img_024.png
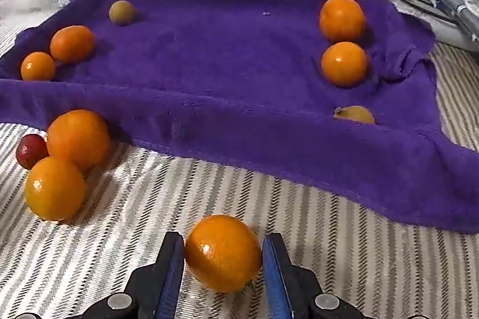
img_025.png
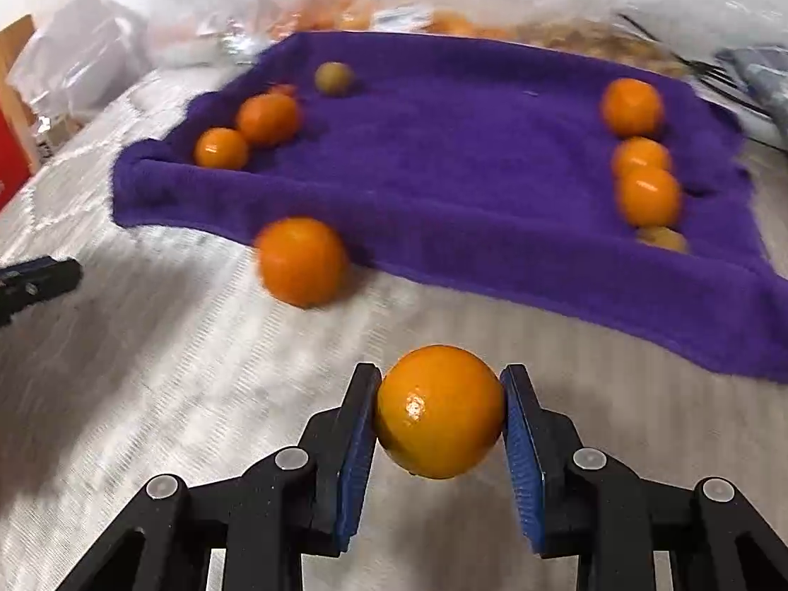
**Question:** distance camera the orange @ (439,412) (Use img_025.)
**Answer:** 9.7 centimetres

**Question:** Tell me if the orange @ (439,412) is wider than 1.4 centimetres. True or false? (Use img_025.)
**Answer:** True

